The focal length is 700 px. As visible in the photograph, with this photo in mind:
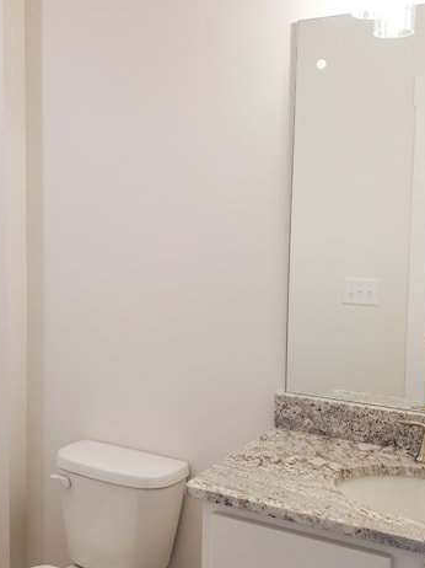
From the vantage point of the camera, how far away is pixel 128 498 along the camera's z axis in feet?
6.81

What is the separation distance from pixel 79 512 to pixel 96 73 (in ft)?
4.62

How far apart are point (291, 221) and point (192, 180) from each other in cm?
35

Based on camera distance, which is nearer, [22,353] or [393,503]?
[393,503]

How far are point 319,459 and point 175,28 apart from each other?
1.33 meters

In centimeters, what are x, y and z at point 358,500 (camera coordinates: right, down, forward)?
(33, 49, 162)

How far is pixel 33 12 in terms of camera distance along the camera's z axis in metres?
2.39

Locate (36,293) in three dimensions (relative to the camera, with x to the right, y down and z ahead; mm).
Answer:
(-628, 33, 2449)

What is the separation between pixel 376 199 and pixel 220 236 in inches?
18.5

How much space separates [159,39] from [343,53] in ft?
1.95

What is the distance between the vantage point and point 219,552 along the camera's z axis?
1.56 metres

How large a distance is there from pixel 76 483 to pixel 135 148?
1.07 meters

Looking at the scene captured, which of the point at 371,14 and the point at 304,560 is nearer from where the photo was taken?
the point at 304,560

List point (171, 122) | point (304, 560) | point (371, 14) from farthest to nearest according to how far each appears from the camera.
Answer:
point (171, 122), point (371, 14), point (304, 560)

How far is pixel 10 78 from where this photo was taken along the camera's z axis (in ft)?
7.72

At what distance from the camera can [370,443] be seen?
1.89 meters

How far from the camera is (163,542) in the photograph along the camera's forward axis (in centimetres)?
215

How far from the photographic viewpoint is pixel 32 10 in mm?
2389

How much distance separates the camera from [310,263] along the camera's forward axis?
6.54 feet

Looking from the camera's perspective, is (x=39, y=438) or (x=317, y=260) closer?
(x=317, y=260)

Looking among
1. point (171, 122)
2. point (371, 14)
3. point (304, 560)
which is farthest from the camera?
point (171, 122)

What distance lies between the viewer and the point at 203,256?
2151mm

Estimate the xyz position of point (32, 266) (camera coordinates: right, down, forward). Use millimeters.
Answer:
(-641, -63, 2448)
